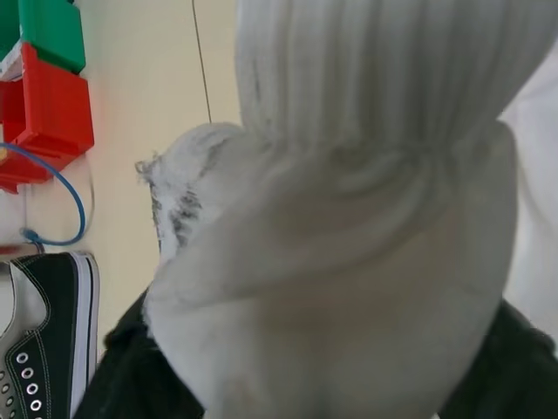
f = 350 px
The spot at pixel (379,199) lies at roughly 0.07 metres from the camera.
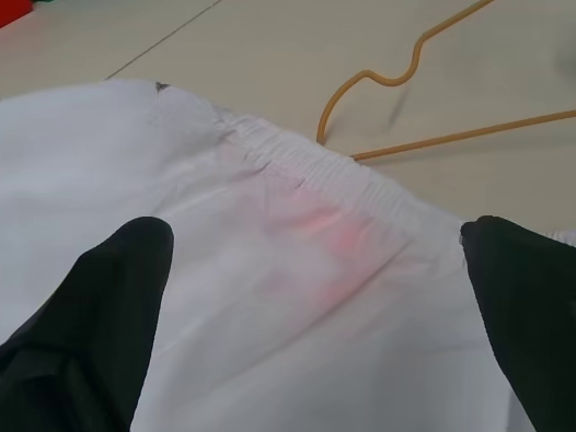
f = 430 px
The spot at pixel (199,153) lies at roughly 0.27 metres from the camera.
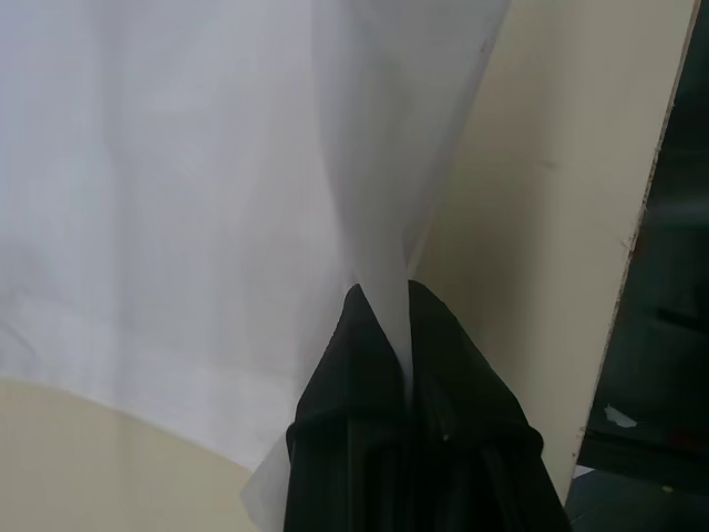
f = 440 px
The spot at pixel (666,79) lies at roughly 0.12 metres from the camera.
